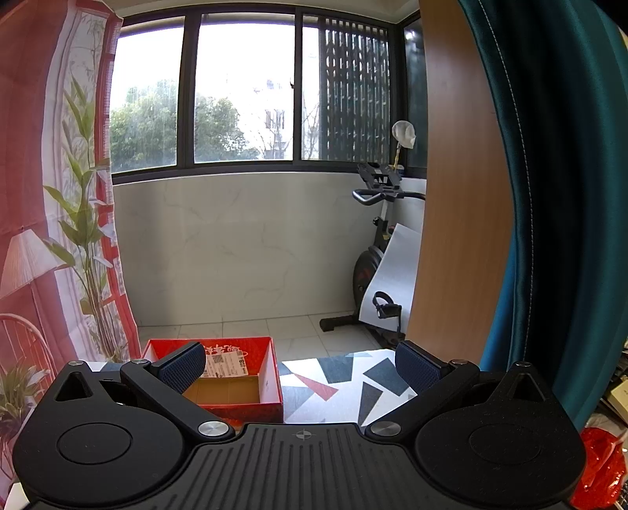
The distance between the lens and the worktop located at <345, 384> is 71cm.
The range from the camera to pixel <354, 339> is 180cm.
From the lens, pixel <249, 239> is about 185cm away.
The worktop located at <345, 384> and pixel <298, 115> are 172cm apart.
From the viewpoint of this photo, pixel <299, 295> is 206cm away.
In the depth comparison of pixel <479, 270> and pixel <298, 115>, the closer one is pixel <479, 270>.
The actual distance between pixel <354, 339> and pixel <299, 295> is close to 51cm.
